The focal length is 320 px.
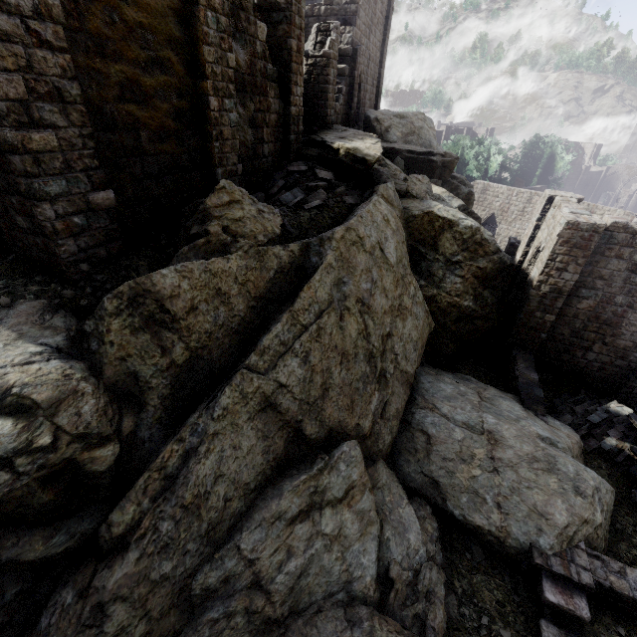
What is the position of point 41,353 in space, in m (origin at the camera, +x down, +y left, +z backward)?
(0.51, 4.02, -4.62)

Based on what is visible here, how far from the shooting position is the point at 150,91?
22.1ft

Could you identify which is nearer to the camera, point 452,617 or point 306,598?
point 306,598

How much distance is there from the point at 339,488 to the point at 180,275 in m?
5.45

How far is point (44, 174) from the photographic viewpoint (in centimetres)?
505

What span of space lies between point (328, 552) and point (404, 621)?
2.16 m

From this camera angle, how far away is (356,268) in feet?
30.0

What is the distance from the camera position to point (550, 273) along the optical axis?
1322 centimetres

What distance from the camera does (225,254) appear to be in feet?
22.2

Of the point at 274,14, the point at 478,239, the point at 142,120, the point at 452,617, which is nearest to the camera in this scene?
the point at 142,120

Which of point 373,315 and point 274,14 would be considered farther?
point 274,14

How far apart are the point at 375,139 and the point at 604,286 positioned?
38.4ft

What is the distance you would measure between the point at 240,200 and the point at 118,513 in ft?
20.0

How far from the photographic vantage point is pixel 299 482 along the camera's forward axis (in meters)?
6.25

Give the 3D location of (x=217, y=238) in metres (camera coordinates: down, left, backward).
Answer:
(-1.67, 2.11, -6.64)

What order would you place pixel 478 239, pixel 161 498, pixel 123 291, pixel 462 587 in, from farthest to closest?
pixel 478 239
pixel 462 587
pixel 123 291
pixel 161 498

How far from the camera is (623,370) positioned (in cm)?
1419

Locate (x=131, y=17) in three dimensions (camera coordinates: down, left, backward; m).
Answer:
(-5.69, 3.52, -6.02)

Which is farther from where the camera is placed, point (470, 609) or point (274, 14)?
point (274, 14)

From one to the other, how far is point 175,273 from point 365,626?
24.0ft

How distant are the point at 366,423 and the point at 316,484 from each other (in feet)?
8.75

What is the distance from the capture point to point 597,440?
12.1 meters

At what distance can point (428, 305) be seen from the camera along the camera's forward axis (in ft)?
43.7
